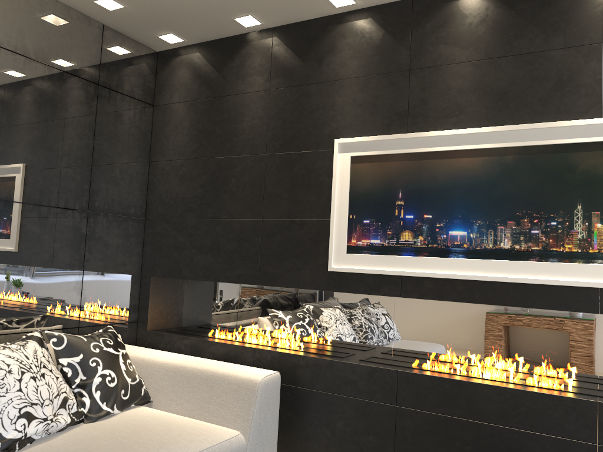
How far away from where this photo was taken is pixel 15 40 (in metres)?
3.08

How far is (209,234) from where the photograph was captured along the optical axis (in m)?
3.65

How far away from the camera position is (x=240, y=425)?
2.84m

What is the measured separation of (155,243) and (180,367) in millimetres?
1096

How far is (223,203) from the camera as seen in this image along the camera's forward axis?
11.8 feet

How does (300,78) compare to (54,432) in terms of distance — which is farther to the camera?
(300,78)

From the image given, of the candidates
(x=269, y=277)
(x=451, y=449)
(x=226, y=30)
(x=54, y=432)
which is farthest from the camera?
(x=226, y=30)

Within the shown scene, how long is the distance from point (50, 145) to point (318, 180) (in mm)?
1696

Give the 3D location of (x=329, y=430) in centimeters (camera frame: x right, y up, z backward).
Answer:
(16, -120, -307)

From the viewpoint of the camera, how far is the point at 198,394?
3.03 meters

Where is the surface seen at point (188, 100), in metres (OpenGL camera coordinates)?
(-0.84, 0.93, -3.86)

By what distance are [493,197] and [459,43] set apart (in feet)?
2.91

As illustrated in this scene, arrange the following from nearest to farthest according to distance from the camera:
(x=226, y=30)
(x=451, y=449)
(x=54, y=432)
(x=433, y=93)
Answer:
(x=54, y=432)
(x=451, y=449)
(x=433, y=93)
(x=226, y=30)

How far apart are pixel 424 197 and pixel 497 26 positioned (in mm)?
982

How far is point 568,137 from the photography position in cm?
256

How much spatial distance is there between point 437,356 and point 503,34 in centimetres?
179

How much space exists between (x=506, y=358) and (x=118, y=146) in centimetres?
288

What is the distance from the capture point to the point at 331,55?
10.8 ft

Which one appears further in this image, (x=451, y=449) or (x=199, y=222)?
(x=199, y=222)

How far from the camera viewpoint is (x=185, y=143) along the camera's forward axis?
12.6 feet

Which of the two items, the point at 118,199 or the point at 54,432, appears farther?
the point at 118,199

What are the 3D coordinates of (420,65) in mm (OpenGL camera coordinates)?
(681, 920, -2983)

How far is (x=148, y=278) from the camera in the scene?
3.90 meters
